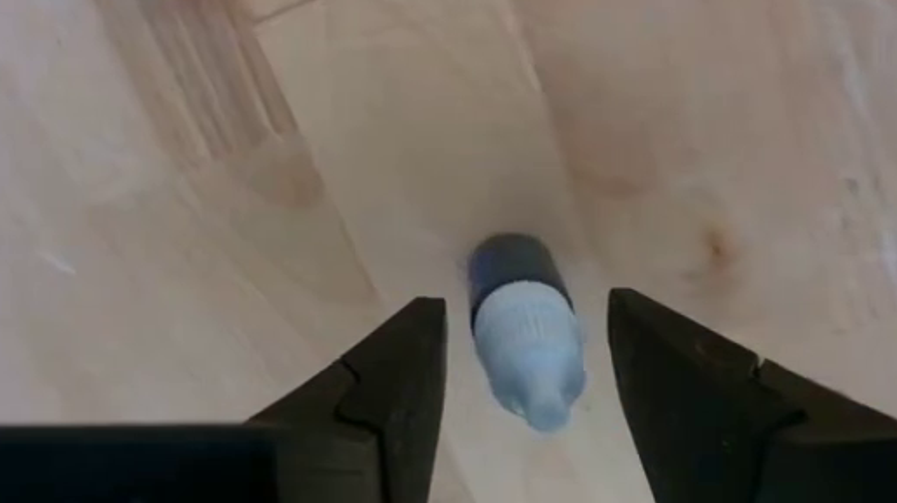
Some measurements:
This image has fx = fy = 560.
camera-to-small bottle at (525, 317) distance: 3.8 inches.
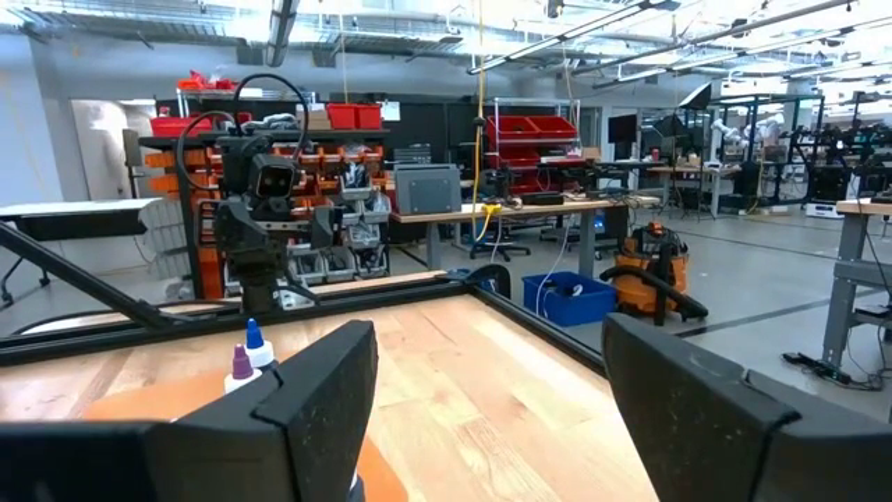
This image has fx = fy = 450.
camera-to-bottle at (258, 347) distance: 15.5 inches.
